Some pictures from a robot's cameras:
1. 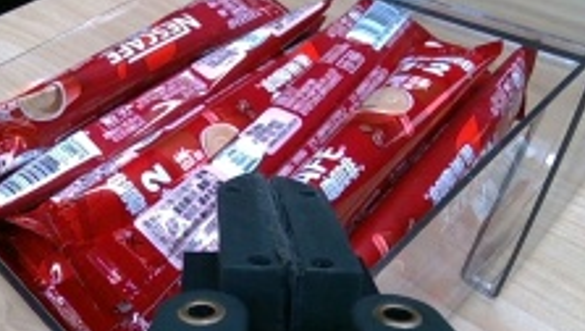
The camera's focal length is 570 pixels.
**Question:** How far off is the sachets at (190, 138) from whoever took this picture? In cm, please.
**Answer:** approx. 14.6 cm

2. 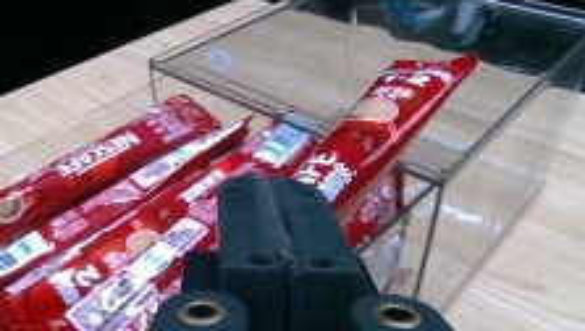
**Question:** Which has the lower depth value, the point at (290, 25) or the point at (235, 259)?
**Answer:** the point at (235, 259)

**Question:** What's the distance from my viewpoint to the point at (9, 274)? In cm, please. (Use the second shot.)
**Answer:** approx. 18.0 cm

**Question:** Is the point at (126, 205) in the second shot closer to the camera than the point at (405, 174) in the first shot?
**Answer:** no

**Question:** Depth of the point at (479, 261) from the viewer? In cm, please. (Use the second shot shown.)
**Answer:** approx. 31.8 cm

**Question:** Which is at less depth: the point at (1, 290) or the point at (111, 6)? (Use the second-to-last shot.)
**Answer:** the point at (1, 290)

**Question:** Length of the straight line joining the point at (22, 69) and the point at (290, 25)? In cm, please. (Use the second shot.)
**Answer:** approx. 86.1 cm

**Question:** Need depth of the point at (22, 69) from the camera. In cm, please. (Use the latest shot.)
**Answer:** approx. 104.3 cm

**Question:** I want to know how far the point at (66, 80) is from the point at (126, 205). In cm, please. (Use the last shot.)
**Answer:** approx. 34.0 cm

